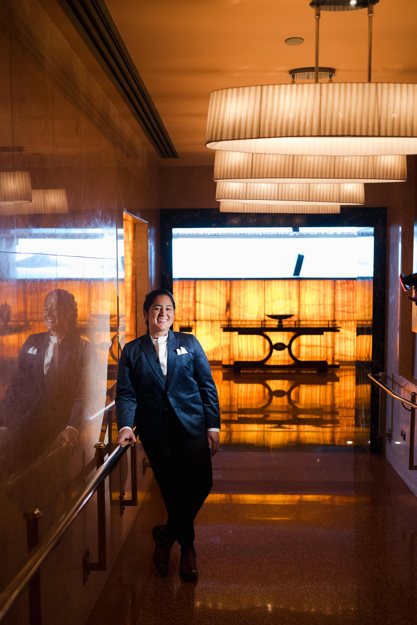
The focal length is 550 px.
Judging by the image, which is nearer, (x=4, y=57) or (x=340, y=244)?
(x=4, y=57)

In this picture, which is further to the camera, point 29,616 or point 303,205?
point 303,205

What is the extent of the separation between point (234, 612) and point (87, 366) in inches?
64.8

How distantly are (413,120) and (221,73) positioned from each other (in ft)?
6.66

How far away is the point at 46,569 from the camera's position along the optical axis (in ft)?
8.18

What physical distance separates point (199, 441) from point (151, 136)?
2.99m

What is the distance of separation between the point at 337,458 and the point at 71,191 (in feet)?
14.1

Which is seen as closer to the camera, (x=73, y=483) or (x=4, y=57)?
(x=4, y=57)

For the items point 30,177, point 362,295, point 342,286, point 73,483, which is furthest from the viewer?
point 342,286

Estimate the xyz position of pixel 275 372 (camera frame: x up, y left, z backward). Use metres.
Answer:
(-1.23, -1.40, -11.41)

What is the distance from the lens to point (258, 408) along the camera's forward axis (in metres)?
8.20

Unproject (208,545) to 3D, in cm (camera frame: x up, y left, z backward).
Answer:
(-166, 0, -393)

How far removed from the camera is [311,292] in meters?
11.8

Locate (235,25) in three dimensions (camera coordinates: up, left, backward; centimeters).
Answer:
(145, -14, -278)

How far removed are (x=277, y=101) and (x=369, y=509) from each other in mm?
3766

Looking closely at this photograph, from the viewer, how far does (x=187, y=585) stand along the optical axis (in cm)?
340

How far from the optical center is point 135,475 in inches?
156

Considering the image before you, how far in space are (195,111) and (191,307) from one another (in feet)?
24.6

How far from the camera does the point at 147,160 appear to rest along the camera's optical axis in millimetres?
5844

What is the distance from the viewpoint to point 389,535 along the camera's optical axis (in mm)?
4082

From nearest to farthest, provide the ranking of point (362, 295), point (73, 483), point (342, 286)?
point (73, 483)
point (362, 295)
point (342, 286)

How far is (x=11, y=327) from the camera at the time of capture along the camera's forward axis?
6.98 feet

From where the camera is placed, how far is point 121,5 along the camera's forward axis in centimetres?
255
